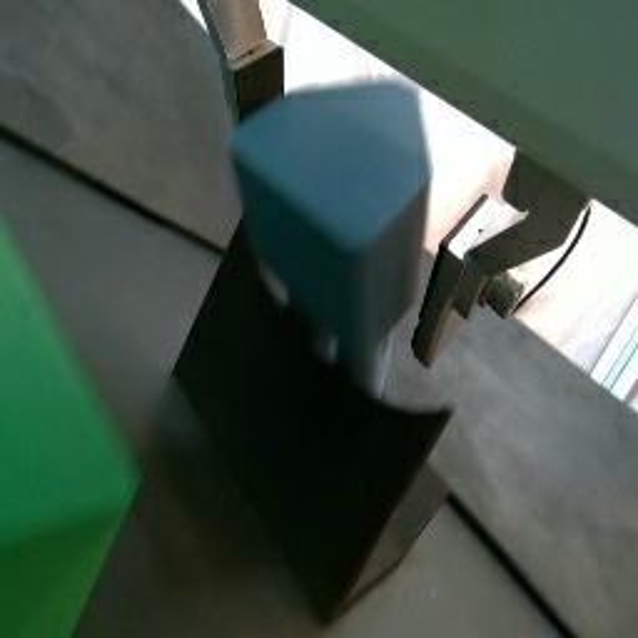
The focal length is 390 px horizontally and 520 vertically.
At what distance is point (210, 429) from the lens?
185 mm

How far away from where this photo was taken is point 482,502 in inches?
12.90

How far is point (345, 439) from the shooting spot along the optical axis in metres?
0.148

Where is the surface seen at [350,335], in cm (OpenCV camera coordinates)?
(1.3, 0.3, 12.8)

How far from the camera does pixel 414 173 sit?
0.366 ft

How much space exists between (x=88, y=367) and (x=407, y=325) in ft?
1.121

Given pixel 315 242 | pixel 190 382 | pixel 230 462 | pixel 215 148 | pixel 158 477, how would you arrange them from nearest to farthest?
pixel 315 242, pixel 158 477, pixel 230 462, pixel 190 382, pixel 215 148

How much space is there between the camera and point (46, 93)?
1.012 ft

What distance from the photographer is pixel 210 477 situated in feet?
0.526

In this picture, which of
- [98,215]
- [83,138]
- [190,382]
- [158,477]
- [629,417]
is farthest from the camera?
[629,417]

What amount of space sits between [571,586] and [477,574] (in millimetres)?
94

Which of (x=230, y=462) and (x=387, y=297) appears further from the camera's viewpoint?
(x=230, y=462)

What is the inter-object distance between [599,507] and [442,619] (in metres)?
0.224

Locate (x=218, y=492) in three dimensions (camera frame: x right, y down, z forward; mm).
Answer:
(-38, 51, 156)

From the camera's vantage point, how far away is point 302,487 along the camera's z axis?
155mm

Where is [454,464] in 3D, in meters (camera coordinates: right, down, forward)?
(0.128, 0.096, 0.346)

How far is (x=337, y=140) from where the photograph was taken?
4.84 inches

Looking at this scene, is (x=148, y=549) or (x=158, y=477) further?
(x=158, y=477)

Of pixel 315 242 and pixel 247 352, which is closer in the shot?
pixel 315 242

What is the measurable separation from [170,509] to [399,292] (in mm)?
96

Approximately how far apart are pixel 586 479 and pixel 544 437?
0.040m

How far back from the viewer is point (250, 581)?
13.3cm

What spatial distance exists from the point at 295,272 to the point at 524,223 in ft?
0.242
